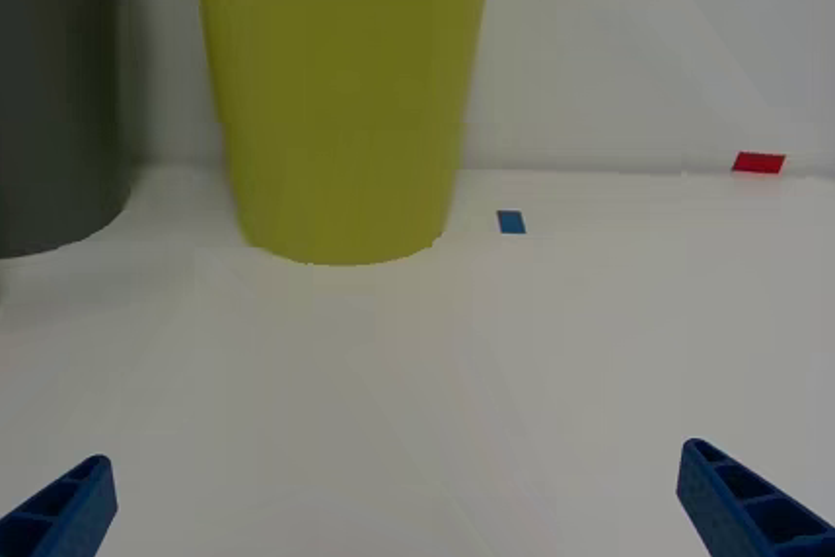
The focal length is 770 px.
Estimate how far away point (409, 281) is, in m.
0.504
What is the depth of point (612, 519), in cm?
32.9
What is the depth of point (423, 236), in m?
0.540
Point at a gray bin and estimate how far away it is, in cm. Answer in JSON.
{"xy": [22, 73], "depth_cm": 45.7}
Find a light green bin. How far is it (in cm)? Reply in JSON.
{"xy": [345, 73], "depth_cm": 44.8}
